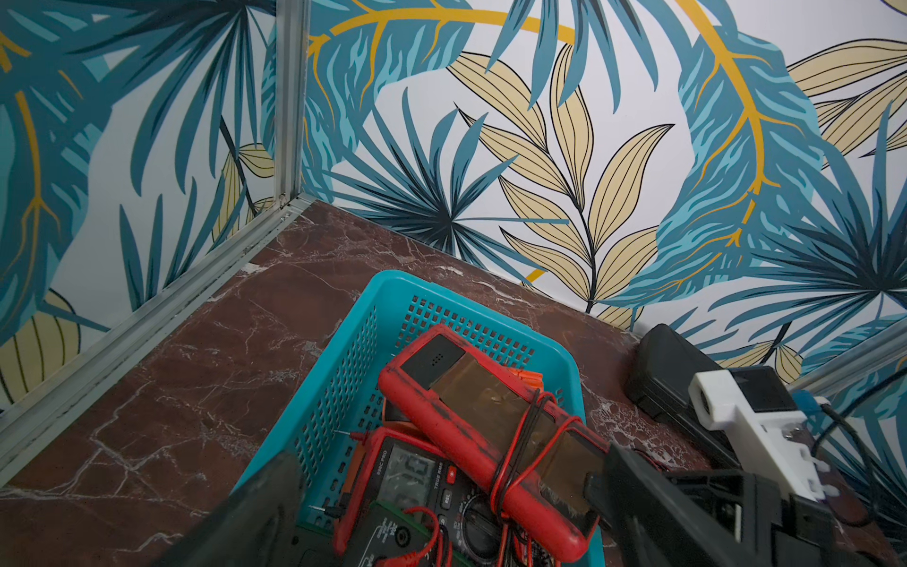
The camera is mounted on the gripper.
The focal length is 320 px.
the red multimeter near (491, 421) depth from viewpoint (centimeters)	25
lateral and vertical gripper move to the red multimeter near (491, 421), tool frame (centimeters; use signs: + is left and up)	(-3, -11)
